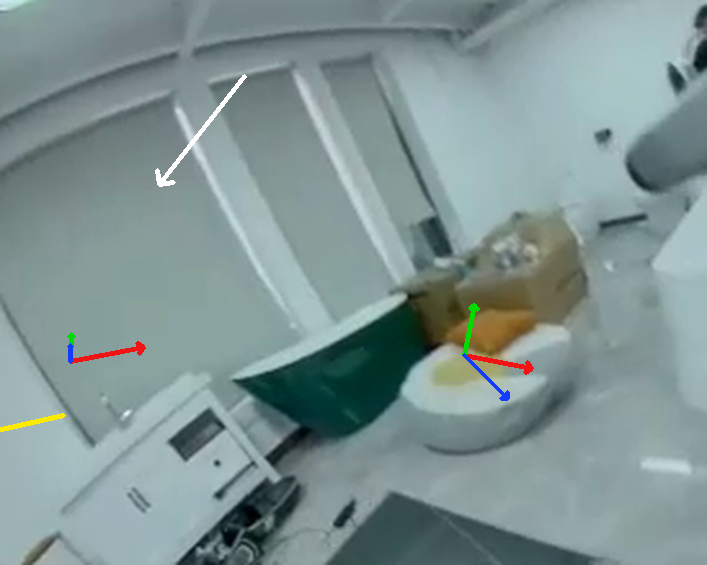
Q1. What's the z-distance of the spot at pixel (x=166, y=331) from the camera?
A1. About 2.59 m.

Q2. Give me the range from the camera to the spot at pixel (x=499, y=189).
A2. It's 4.21 m away.

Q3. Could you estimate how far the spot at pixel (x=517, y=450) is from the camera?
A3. The spot at pixel (x=517, y=450) sits about 1.36 m away.

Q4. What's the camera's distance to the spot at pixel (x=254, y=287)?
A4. It's about 2.93 m away.

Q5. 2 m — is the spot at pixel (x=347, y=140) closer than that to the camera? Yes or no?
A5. no

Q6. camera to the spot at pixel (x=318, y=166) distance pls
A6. Depth: 3.32 m.

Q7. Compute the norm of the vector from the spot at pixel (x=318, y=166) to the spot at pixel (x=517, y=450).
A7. 2.68 m

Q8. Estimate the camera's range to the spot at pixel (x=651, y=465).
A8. Estimated at 0.89 m.

